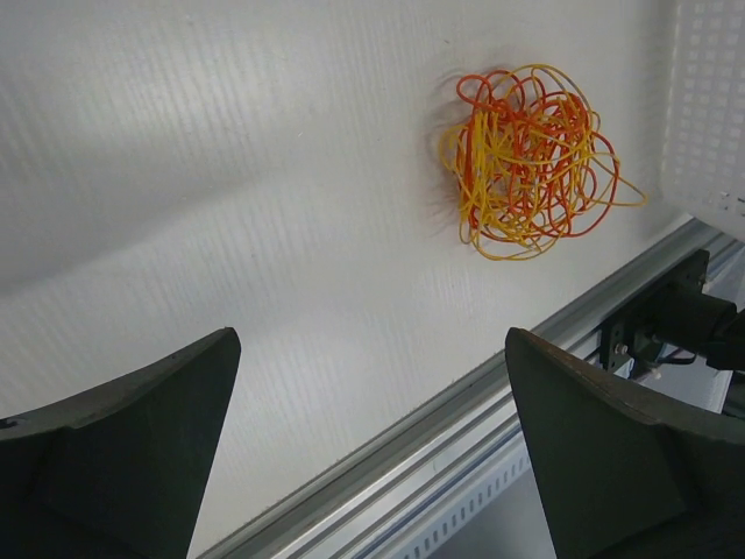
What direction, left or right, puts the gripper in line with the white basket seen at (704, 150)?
Right.
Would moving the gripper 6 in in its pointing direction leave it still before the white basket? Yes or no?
Yes.
